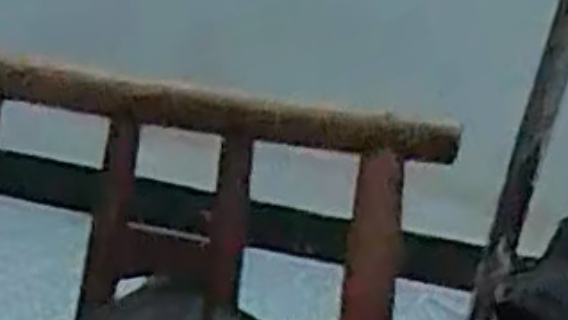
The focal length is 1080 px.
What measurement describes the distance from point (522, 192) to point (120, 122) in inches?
11.40

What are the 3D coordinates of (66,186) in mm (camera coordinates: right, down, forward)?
(-313, 39, 1567)

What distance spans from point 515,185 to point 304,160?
2.956 feet

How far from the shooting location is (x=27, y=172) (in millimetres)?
1598

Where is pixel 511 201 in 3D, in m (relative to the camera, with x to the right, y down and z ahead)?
(0.154, 0.028, 0.732)

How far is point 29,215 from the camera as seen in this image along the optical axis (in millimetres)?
1621

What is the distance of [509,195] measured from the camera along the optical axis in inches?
28.71

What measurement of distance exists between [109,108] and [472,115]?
63.3 centimetres

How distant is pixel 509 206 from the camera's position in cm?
73.7

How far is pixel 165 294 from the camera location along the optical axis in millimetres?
725

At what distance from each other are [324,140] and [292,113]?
4.7 centimetres

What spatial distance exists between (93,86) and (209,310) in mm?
172

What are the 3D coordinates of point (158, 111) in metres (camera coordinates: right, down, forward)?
(-0.086, -0.033, 0.740)

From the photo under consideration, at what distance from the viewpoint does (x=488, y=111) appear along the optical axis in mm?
1297

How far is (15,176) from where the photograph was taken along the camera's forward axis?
1.590m

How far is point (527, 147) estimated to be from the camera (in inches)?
27.71

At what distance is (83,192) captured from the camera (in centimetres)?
162.2
